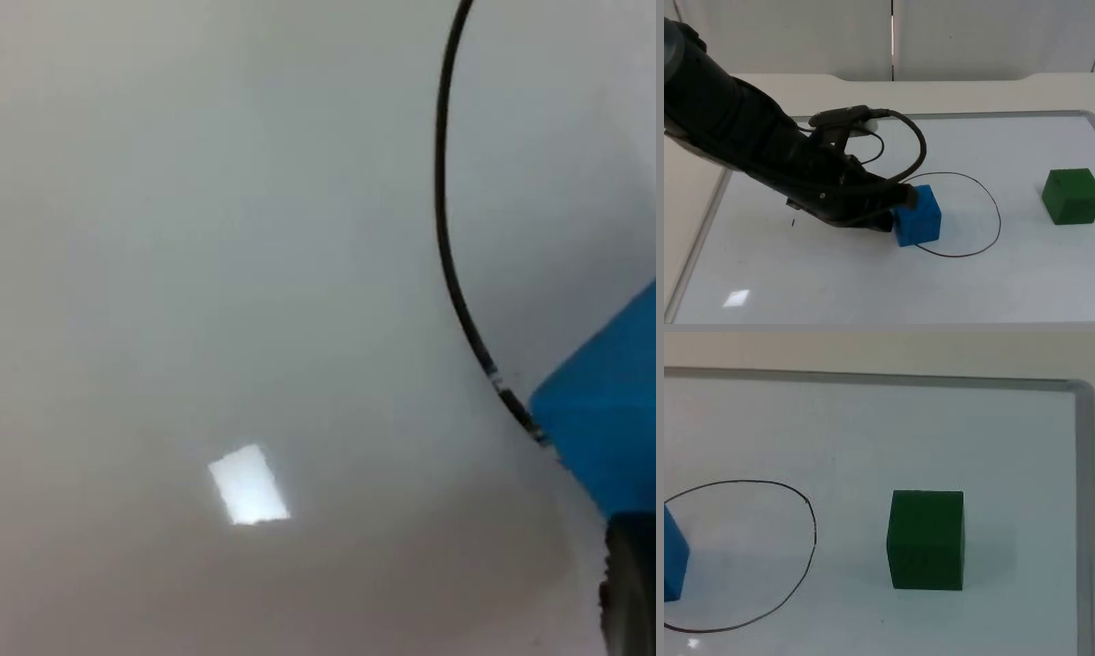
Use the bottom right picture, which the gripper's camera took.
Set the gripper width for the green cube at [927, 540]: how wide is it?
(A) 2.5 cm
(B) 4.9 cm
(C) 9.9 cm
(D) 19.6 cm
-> (B)
